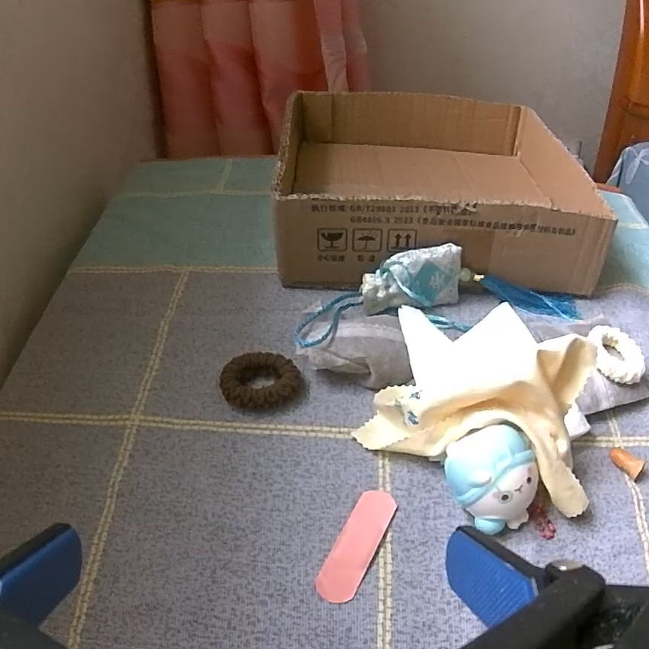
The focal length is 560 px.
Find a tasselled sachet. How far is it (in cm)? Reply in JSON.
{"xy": [415, 278], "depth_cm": 36.5}
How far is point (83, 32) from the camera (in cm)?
47.6
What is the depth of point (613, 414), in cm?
31.3
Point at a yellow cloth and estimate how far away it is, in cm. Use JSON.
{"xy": [482, 392], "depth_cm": 26.0}
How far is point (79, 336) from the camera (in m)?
0.391
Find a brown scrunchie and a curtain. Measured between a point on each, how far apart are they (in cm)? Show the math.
Brown scrunchie: pixel (261, 380), depth: about 34.7 cm
Curtain: pixel (249, 27), depth: about 67.1 cm
Gap across the image: about 51.8 cm
Depth gap = 67.1 - 34.7 = 32.4 cm
Straight-line distance = sqrt(gap across the image^2 + depth gap^2) = sqrt(51.8^2 + 32.4^2) = 61.1 cm
